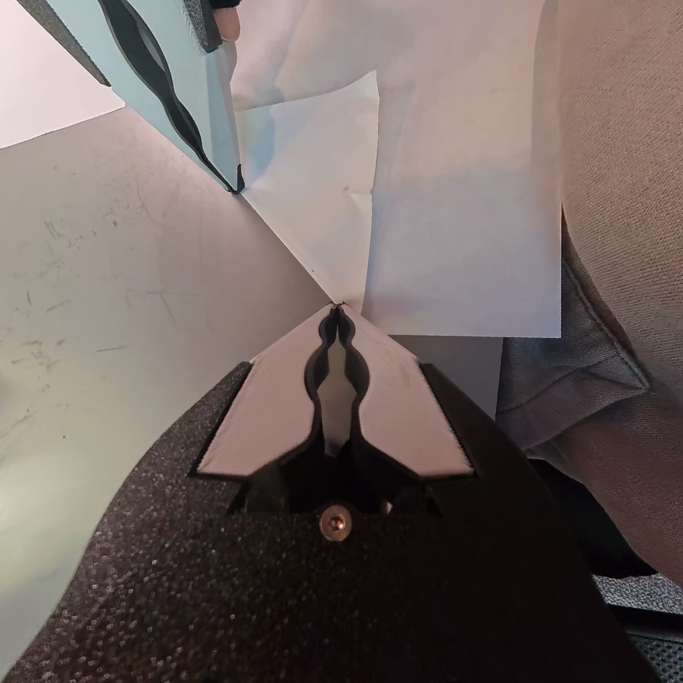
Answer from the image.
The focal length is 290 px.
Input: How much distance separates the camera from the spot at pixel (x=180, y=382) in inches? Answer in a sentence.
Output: I'd say 7.1 inches.
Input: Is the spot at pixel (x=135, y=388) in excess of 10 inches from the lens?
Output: No.
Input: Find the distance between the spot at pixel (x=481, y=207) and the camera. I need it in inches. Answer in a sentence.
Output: Its depth is about 5.4 inches.
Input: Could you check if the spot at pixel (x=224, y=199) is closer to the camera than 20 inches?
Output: Yes.
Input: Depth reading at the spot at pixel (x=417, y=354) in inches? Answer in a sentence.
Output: I'd say 5.5 inches.
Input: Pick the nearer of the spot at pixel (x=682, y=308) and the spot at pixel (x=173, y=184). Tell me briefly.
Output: The spot at pixel (x=682, y=308), it seems.
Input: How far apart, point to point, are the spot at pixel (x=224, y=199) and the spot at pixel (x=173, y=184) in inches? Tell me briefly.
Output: approx 1.9 inches
